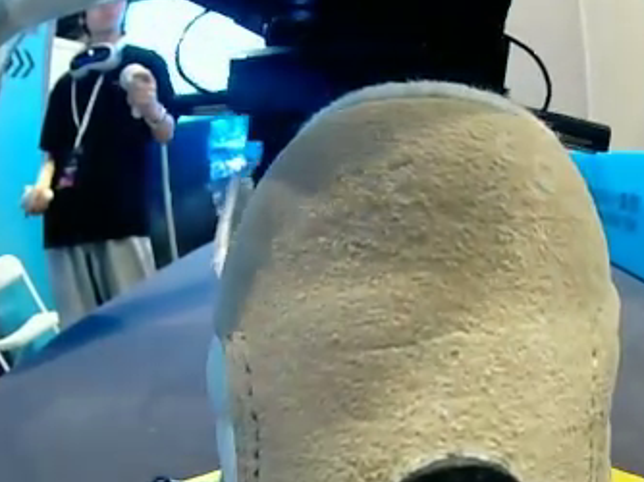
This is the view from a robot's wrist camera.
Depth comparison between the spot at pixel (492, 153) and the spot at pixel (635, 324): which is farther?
spot at pixel (635, 324)
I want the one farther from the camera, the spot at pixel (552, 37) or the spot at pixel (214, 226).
spot at pixel (214, 226)
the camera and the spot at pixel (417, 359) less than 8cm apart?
yes
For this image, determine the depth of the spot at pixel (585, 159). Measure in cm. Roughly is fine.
46
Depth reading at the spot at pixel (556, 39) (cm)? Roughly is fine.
149
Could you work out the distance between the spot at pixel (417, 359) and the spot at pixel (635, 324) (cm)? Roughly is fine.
29
